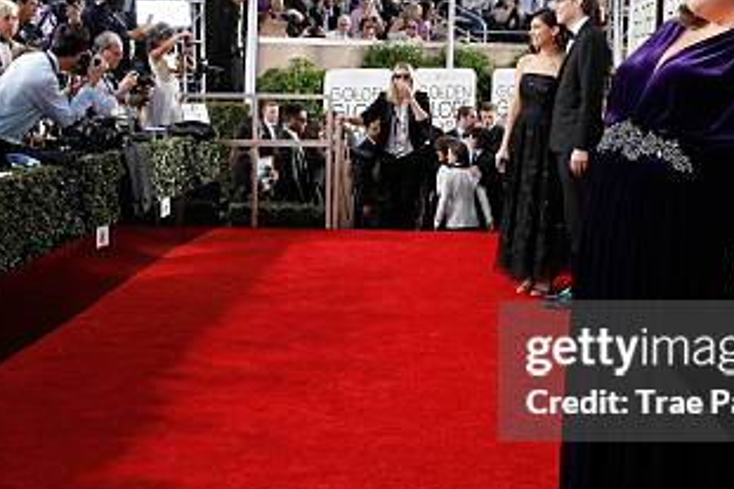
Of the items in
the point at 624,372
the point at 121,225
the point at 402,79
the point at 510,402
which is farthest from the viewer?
the point at 402,79

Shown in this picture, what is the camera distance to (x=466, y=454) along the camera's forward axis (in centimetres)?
425

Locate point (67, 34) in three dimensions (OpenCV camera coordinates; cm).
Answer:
(-151, -106, 707)

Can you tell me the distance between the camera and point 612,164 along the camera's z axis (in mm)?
3248

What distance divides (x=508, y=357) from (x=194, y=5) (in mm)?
11011

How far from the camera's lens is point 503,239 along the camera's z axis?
7.75 metres

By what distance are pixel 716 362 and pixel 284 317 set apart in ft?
12.3

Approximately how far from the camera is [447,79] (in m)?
12.6

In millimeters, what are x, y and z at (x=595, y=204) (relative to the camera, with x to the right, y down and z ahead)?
(538, -94, 3317)

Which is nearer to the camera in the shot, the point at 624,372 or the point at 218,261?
the point at 624,372

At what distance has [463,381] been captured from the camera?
5334 millimetres

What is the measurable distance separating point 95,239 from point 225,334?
4.14ft

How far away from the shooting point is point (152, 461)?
4.15m

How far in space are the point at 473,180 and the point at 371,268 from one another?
8.03 ft

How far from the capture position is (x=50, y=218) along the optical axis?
20.9ft

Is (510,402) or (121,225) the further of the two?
(121,225)

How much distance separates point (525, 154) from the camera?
7240mm

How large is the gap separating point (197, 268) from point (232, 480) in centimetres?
471

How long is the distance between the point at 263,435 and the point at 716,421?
175 centimetres

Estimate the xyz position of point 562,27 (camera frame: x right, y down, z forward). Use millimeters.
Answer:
(936, -1037, 6718)

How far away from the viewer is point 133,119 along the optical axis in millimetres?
8774

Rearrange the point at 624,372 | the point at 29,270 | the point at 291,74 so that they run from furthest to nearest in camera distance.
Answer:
1. the point at 291,74
2. the point at 29,270
3. the point at 624,372

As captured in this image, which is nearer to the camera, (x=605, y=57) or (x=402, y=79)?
(x=605, y=57)
